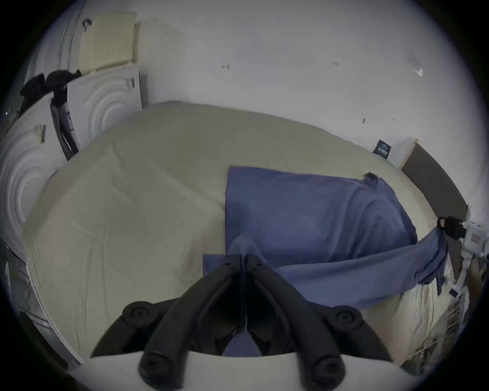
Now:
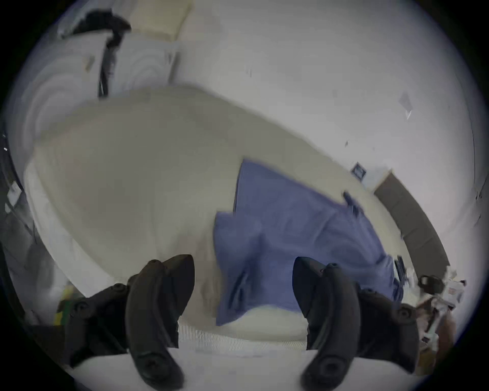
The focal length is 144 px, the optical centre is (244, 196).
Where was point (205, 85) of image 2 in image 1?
[181, 95]
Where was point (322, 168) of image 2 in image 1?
[345, 166]
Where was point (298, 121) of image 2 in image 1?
[300, 106]
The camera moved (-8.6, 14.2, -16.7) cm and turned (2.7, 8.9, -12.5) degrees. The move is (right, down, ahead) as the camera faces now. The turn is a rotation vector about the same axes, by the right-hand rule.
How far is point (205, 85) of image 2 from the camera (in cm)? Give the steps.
In image 1: (181, 95)
Lens distortion: too large to triangulate
Estimated depth ~ 93.2 cm
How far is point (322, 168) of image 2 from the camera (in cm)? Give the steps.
In image 1: (345, 166)
Lens distortion: too large to triangulate
Estimated depth ~ 71.0 cm
